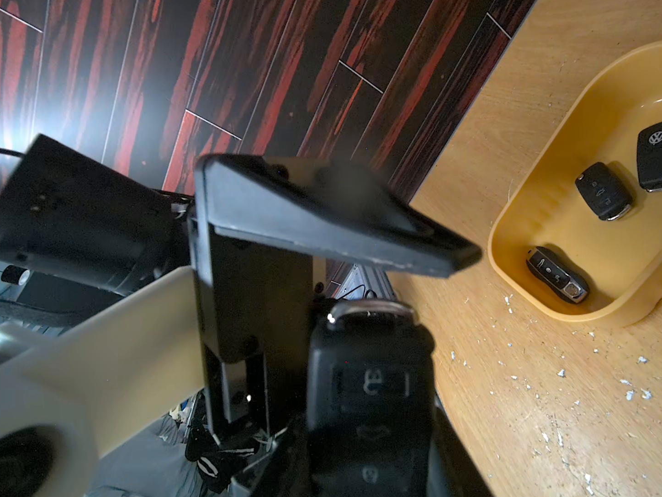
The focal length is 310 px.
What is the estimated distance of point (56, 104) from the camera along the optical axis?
61.8cm

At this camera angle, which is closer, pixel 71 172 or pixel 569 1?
pixel 71 172

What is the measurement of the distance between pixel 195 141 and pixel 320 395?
699mm

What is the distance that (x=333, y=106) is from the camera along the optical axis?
2.179ft

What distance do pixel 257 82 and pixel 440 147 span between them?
1.427 feet

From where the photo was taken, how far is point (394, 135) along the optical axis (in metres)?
0.704

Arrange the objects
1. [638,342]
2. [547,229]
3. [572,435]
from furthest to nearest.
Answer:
[547,229] → [572,435] → [638,342]

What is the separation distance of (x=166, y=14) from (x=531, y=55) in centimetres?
64.1

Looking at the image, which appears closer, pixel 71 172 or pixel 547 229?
pixel 71 172

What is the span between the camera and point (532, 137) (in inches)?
17.21

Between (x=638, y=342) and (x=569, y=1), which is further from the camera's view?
(x=569, y=1)

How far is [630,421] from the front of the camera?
23.5cm

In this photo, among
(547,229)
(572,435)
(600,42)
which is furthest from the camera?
(600,42)

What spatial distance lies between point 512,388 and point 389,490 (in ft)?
1.109

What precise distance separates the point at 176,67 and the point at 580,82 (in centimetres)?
67.3

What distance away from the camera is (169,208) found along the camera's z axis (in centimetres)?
17.3

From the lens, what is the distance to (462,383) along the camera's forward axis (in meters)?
0.399

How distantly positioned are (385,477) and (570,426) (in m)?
0.310

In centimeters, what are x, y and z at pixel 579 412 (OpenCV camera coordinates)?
(23.6, 14.5, 26.9)

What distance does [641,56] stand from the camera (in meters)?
0.272

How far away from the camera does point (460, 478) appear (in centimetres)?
6.2

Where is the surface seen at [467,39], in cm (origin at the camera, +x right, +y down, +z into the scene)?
(28.7, -41.0, 62.5)

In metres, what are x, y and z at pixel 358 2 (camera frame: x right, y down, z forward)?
(0.055, -0.435, 0.583)
